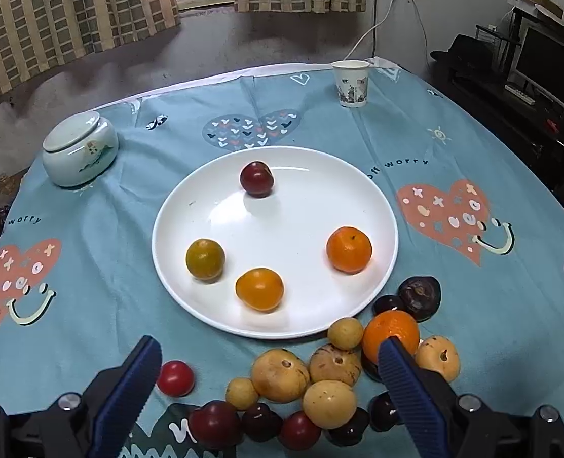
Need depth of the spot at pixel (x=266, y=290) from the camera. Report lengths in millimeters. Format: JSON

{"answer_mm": 260}

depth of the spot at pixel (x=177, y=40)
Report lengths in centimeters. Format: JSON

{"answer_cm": 92.3}

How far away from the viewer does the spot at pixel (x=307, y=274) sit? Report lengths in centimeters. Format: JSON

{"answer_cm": 30.5}

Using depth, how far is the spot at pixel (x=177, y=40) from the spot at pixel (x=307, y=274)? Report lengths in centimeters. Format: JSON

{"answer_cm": 103.0}

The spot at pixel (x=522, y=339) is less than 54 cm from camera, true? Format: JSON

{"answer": true}

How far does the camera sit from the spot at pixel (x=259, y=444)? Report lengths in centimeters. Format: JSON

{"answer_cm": 20.0}

